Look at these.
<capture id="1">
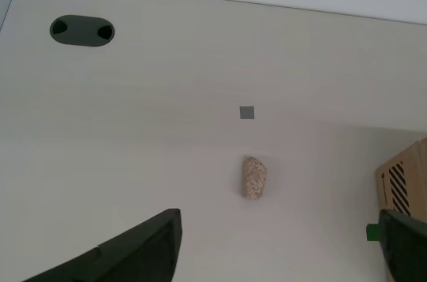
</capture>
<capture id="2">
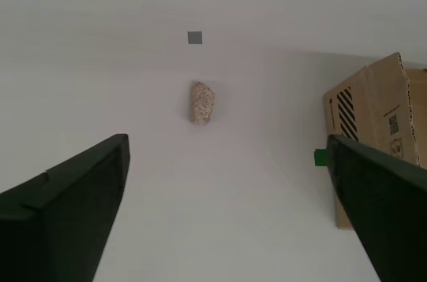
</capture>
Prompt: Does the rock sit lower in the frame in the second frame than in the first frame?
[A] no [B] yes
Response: [A]

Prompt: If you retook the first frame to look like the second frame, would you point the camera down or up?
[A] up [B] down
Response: [B]

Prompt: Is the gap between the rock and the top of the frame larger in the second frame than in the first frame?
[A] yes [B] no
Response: [B]

